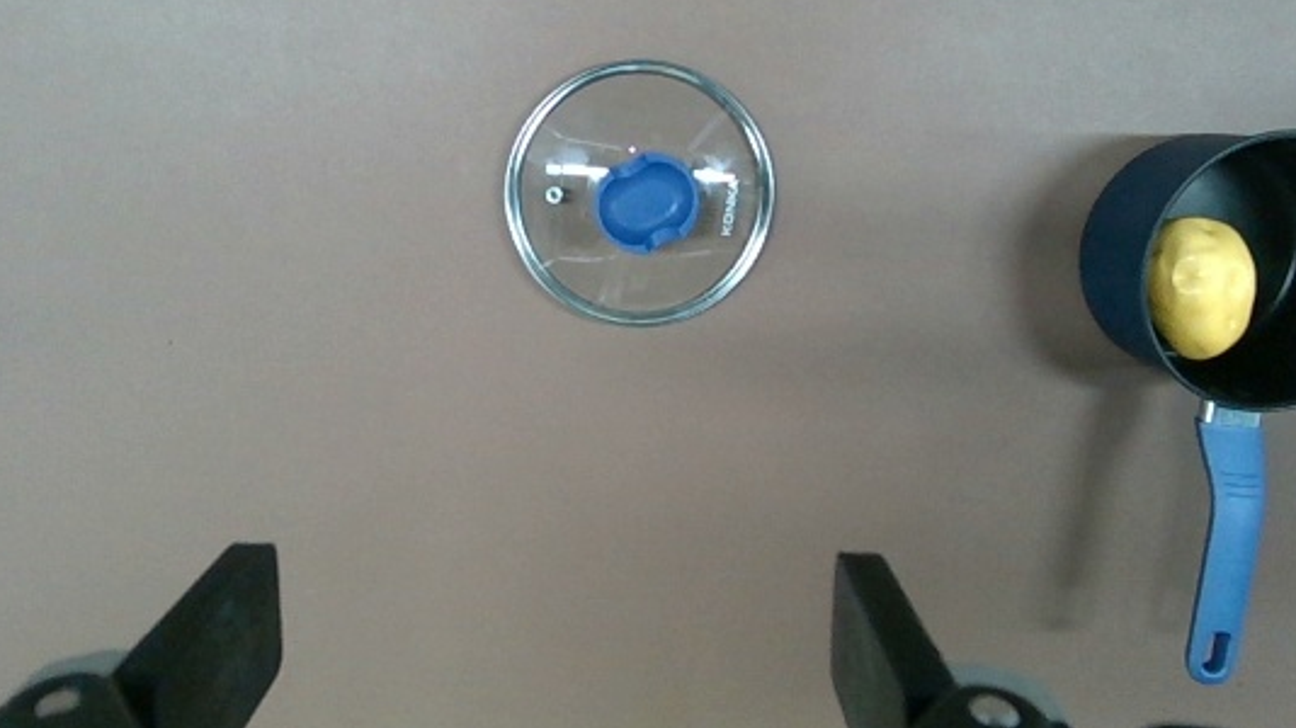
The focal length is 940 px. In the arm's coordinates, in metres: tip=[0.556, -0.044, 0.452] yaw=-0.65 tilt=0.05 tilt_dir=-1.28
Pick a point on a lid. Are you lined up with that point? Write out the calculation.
Lid: at (637, 192)
Going straight down, the gripper lands at: (572, 263)
Gap right in the image ≈ 0.040 m
Gap up in the image ≈ 0.048 m
Image right, in the arm's axes = (cos(yaw), sin(yaw)) = (cos(-0.65), sin(-0.65)) = (0.796, -0.605)
Image up, in the arm's axes = (-sin(yaw), cos(yaw)) = (0.605, 0.796)
Move = gap right * image right + gap up * image up = 0.040 * (0.796, -0.605) + 0.048 * (0.605, 0.796) = (0.061, 0.014) m
Target = tip + move = (0.556, -0.044) + (0.061, 0.014) = (0.617, -0.030) m
Distance to move = sqrt(0.061^2 + 0.014^2) = 0.063 m
Lined up (within 0.02 m)? 0.063 >= 0.02, so no
